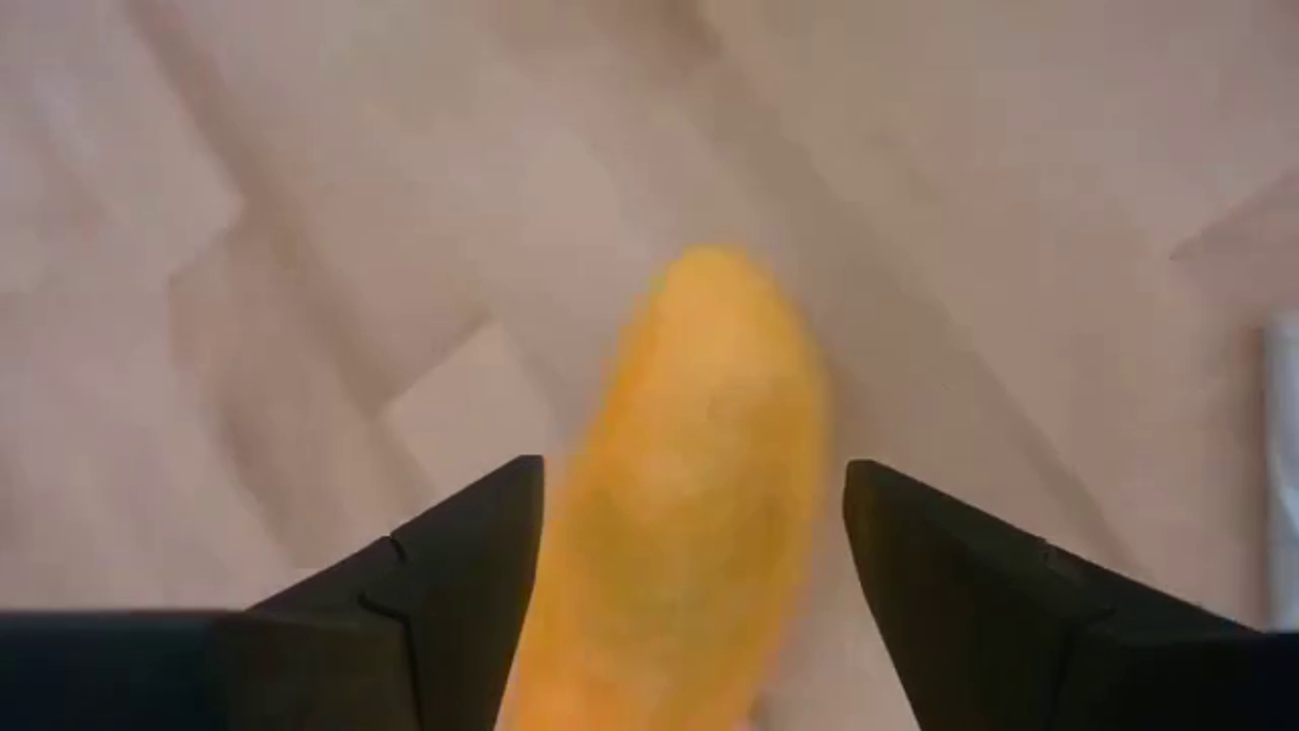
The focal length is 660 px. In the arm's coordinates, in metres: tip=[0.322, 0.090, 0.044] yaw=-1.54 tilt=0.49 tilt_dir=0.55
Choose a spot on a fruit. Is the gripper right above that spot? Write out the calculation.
Fruit: pixel (691, 478)
Spot straight below the gripper: (736, 463)
Offset right in the image ≈ -0.010 m
Offset up in the image ≈ -0.004 m
Image right, in the arm's axes = (cos(yaw), sin(yaw)) = (cos(-1.54), sin(-1.54)) = (0.031, -1.000)
Image up, in the arm's axes = (-sin(yaw), cos(yaw)) = (1.000, 0.031)
Move = offset right × image right + offset up × image up = -0.010 × (0.031, -1.000) + (-0.004) × (1.000, 0.031) = (-0.004, 0.010) m
New position = tip + move = (0.322, 0.090) + (-0.004, 0.010) = (0.318, 0.100) m
Length of the move = √((-0.004)² + 0.010²) = 0.011 m
Lined up (within 0.02 m)? 0.011 < 0.02, so yes
